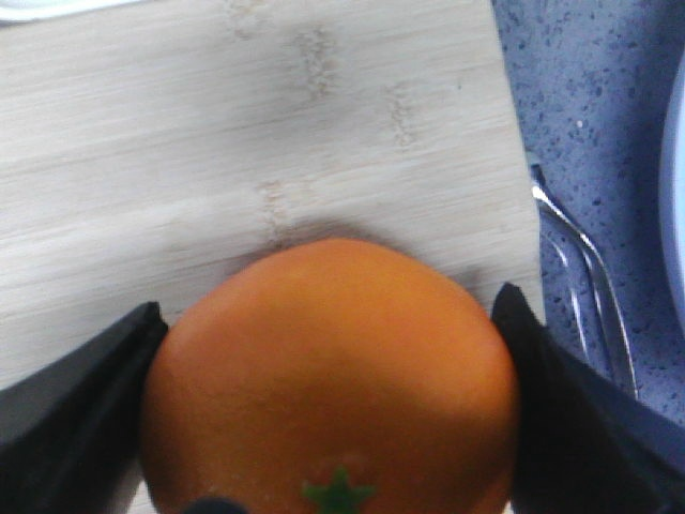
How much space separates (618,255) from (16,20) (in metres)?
0.180

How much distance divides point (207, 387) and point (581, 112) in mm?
138

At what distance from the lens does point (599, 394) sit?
7.9 centimetres

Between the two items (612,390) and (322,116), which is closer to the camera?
(612,390)

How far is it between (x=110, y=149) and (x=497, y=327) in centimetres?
10.5

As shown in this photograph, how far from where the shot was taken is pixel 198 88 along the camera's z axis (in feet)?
0.454

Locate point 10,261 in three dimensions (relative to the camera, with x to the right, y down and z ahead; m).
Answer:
(-0.084, 0.007, 0.133)

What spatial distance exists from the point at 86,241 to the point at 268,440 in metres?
0.083

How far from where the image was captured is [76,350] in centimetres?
8.8

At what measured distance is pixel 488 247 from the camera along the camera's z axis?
14.3 cm

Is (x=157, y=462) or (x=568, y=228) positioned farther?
(x=568, y=228)

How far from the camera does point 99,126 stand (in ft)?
0.446

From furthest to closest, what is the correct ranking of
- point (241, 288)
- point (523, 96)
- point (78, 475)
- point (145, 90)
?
point (523, 96) > point (145, 90) > point (241, 288) > point (78, 475)

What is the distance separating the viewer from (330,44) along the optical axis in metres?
0.141

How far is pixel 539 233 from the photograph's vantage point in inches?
6.12

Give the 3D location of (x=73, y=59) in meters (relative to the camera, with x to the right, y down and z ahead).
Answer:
(-0.069, -0.045, 0.136)

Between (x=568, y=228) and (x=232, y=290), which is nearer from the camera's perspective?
(x=232, y=290)

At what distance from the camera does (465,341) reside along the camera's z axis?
0.301 feet

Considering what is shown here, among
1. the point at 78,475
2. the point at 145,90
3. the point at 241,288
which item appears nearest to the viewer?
the point at 78,475

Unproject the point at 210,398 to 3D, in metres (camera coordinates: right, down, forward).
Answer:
(-0.021, 0.026, 0.084)

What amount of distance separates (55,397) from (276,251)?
71 mm

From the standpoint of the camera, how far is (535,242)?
144mm

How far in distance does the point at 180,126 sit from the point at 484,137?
0.081 meters
